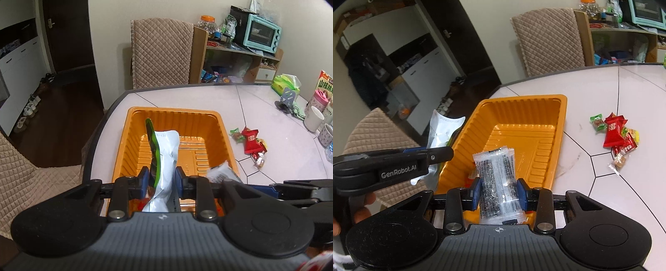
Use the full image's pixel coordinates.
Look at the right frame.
Q: What distance separates the tray @ <520, 100> from the camera? Answer in a sentence.
A: By my estimate, the tray @ <520, 100> is 335 mm from the camera.
Q: Please verify whether the lens is less than 200 mm from the spot at pixel <585, 97>. Reply YES or NO.
A: NO
Q: Estimate depth: the spot at pixel <585, 234>. Answer in a sentence.
A: The depth of the spot at pixel <585, 234> is 47 mm.
Q: What's the range from the camera to the spot at pixel <588, 88>? Answer in a sentence.
A: The distance between the lens and the spot at pixel <588, 88> is 370 mm.
Q: The spot at pixel <599, 208> is how far from the camera? Answer in a sentence.
A: The scene depth at the spot at pixel <599, 208> is 65 mm.
Q: I'm trying to tell which is farther from the camera, the spot at pixel <617, 169> or the spot at pixel <495, 18>. Answer in a sentence.
A: Of the pair the spot at pixel <617, 169> and the spot at pixel <495, 18>, the one farther out is the spot at pixel <495, 18>.
Q: Is the spot at pixel <602, 78> less than 680 mm from the camera? Reply YES or NO.
A: YES
Q: What is the true 3D distance from the tray @ <520, 100> to the spot at pixel <599, 208>? Answer in a sentence.
A: Going straight from the tray @ <520, 100> to the spot at pixel <599, 208> covers 300 mm.
